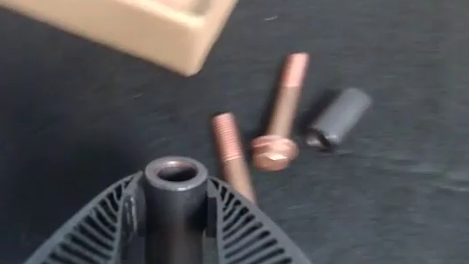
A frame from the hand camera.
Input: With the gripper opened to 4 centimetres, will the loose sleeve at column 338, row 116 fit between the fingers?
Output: yes
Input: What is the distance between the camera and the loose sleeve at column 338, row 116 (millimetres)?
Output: 218 millimetres
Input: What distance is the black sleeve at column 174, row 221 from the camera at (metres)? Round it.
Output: 0.12 metres
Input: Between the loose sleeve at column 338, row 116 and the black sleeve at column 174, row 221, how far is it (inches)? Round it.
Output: 5 inches
